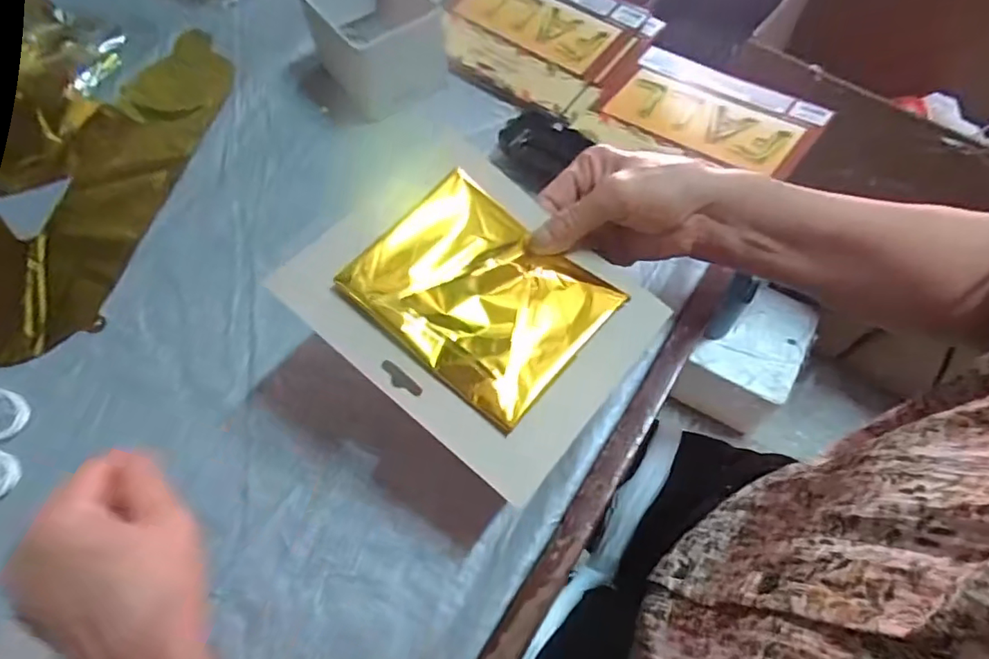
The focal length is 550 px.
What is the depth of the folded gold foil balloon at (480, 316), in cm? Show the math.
Edge pixels: (396, 221), (565, 368)
Actual size ≈ 13.7 cm
Size in the image = sqrt((565 - 396)^2 + (368 - 221)^2) = 224 px
Depth = focal length * actual size / size in the image = 550 * 13.7 / 224 = 33.6 cm
